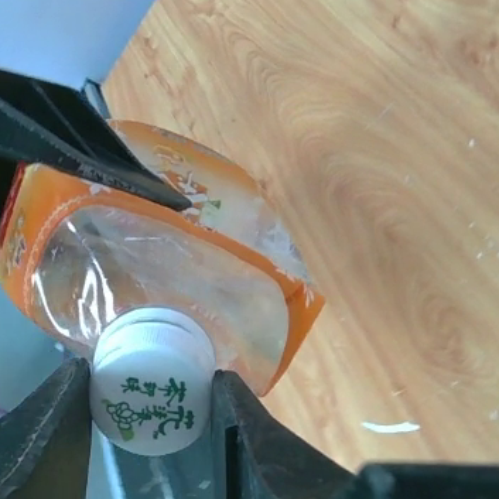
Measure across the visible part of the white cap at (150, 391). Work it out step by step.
Actual span ≈ 3.4 cm
Edge pixels: (143, 453), (161, 309)
Span in pixels = sqrt((161 - 143)^2 + (453 - 309)^2) = 145 px
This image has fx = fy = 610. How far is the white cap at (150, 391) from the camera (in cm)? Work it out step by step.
Distance from the camera = focal length * actual span / span in pixels = 610 * 3.4 / 145 = 14.3 cm
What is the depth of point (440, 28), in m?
0.363
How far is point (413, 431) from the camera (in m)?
0.317
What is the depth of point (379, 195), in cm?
37.1
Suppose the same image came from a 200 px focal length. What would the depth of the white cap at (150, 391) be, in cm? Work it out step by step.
Distance from the camera = focal length * actual span / span in pixels = 200 * 3.4 / 145 = 4.7 cm
